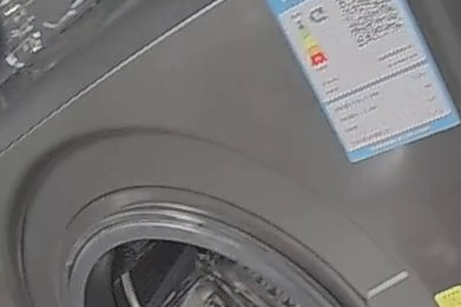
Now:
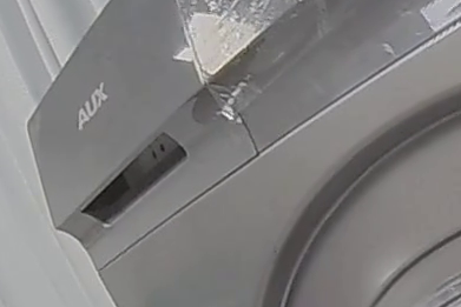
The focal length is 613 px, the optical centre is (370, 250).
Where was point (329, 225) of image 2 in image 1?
[31, 200]
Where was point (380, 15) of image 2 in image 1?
[27, 101]
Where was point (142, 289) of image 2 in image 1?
out of view
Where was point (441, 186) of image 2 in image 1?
[75, 182]
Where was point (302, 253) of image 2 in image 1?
[22, 214]
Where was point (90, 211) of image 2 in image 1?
out of view
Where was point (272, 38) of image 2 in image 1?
out of view
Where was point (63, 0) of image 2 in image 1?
out of view
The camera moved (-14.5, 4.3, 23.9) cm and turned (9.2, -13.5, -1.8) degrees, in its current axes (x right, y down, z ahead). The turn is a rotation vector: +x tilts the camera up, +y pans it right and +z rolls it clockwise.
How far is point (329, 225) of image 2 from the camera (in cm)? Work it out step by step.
In image 1: (31, 200)
Lens distortion: too large to triangulate
Depth by eye: about 28.7 cm
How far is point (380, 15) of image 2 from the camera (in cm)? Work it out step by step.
In image 1: (27, 101)
Lens distortion: too large to triangulate
Depth by eye: about 21.8 cm
